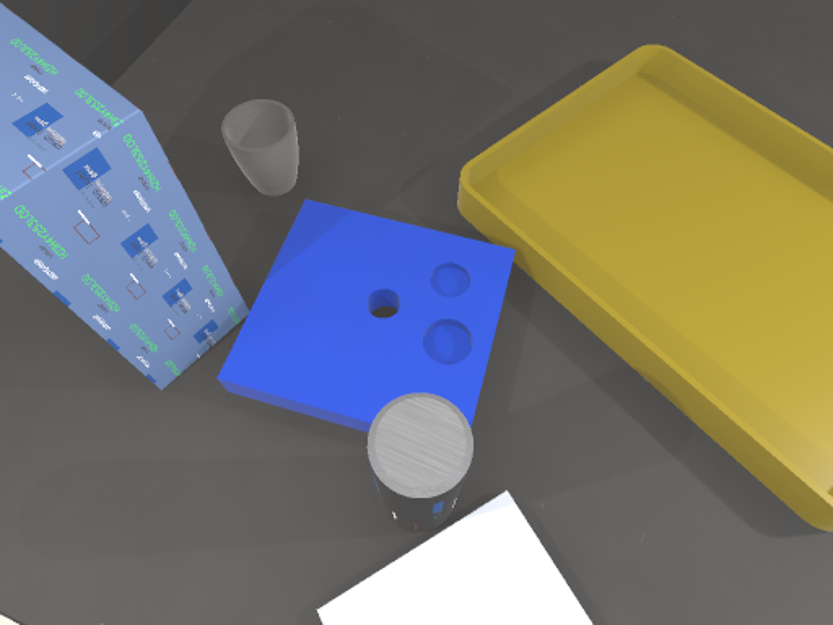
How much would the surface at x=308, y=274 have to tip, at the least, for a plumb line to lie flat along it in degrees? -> 90°.
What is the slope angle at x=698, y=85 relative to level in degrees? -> 90°.
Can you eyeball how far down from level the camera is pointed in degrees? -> 62°.
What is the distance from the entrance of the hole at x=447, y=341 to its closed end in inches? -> 0.4 inches.
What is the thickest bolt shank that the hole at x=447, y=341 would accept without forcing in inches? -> 1.5 inches.
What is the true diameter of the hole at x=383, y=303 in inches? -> 1.0 inches.
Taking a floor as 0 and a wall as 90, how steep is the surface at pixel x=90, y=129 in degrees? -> 1°.
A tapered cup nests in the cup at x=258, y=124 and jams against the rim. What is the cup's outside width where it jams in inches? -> 2.1 inches.
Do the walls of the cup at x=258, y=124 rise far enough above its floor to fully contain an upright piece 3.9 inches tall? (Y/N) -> N.
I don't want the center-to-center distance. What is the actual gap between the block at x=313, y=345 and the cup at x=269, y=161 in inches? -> 1.3 inches.
